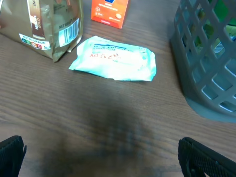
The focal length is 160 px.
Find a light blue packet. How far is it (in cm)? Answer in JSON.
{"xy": [114, 58], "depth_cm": 23.4}
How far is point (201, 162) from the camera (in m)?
0.073
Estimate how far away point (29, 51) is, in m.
0.265
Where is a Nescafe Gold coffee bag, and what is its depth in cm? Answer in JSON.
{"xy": [26, 19], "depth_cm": 20.4}
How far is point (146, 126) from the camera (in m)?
0.212
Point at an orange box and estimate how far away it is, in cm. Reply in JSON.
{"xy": [109, 11], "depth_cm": 30.3}
